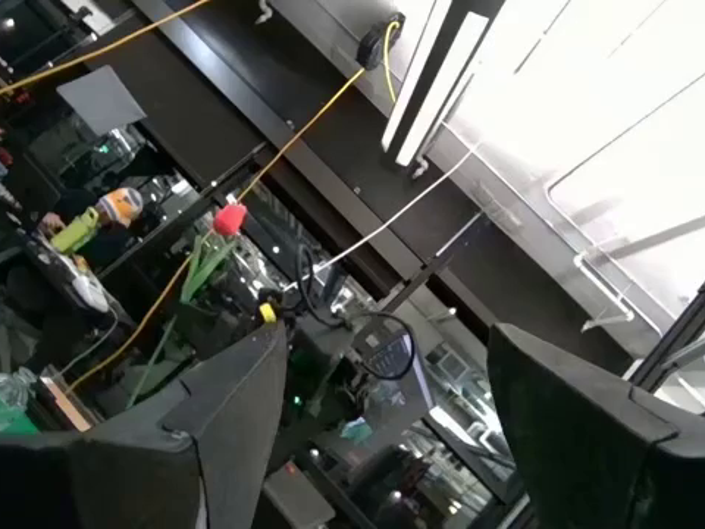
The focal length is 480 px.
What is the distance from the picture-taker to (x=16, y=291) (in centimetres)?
226.6

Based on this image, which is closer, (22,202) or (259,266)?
(22,202)

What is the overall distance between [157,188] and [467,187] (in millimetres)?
2350

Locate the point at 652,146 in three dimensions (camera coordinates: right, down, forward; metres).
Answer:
(1.475, -0.582, 2.381)

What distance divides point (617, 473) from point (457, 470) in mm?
4056

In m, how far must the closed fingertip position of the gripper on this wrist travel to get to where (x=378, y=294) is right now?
3.511

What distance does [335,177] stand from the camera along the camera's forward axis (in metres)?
3.571

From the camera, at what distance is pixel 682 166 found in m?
2.357

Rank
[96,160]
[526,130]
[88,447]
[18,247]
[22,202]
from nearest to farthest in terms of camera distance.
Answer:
[88,447] < [18,247] < [22,202] < [526,130] < [96,160]

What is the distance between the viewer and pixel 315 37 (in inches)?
142.25

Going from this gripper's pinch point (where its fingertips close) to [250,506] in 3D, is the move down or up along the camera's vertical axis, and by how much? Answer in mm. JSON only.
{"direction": "down", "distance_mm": 26}

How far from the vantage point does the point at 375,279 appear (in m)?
3.573

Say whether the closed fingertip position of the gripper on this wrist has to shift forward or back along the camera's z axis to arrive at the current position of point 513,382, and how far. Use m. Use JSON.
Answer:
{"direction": "back", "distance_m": 0.021}

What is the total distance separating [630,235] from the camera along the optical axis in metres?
2.917

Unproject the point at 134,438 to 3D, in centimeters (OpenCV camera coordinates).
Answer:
(-2.7, 2.2, 5.8)

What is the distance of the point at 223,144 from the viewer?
139.07 inches

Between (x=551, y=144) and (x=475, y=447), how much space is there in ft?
7.415

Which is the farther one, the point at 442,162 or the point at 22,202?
the point at 442,162

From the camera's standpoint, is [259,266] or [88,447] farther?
[259,266]

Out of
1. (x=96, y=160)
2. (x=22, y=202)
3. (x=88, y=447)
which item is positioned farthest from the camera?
(x=96, y=160)

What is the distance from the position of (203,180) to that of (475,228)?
2.084 m

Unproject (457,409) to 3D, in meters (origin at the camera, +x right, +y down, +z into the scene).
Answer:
(0.801, 1.110, 3.661)

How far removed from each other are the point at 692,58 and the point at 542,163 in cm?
105.4

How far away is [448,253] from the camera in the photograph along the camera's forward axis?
3613mm

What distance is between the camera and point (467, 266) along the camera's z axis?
363.7cm

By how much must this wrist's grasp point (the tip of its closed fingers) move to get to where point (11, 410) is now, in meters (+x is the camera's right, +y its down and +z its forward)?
(-0.448, 0.169, 0.481)

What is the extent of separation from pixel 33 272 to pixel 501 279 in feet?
9.889
